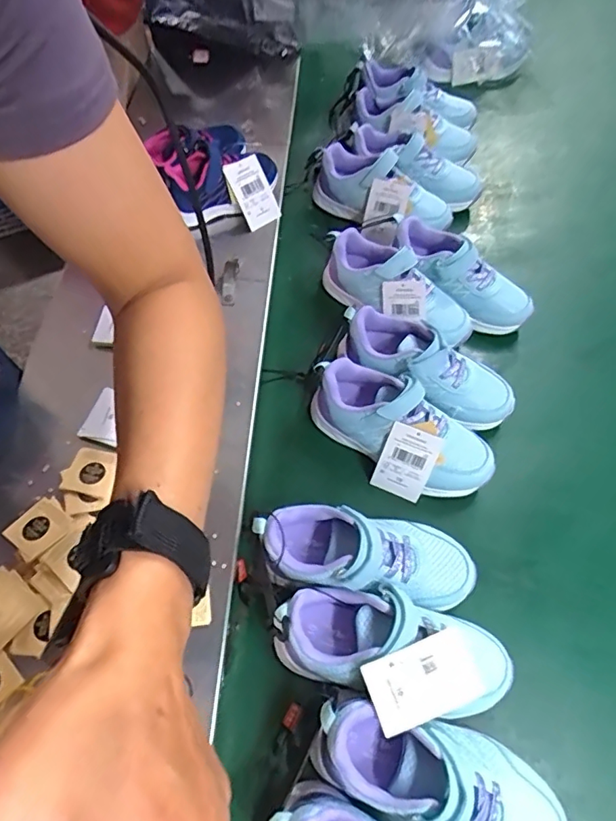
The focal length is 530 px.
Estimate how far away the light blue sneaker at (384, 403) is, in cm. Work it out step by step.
Opposite edges: (320, 372), (492, 477)
Real size across the line of sight ≈ 19.7 cm
Size in pixels = sqrt((492 - 320)^2 + (477 - 372)^2) = 202 px
Distance = focal length * real size / size in pixels = 530 * 19.7 / 202 = 51.7 cm
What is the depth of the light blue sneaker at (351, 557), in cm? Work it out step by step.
Opposite edges: (251, 530), (476, 570)
Real size across the line of sight ≈ 19.6 cm
Size in pixels = sqrt((476 - 251)^2 + (570 - 530)^2) = 229 px
Distance = focal length * real size / size in pixels = 530 * 19.6 / 229 = 45.4 cm
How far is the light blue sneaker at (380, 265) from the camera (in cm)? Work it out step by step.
Opposite edges: (323, 271), (472, 328)
Real size across the line of sight ≈ 18.0 cm
Size in pixels = sqrt((472 - 323)^2 + (328 - 271)^2) = 160 px
Distance = focal length * real size / size in pixels = 530 * 18.0 / 160 = 59.6 cm
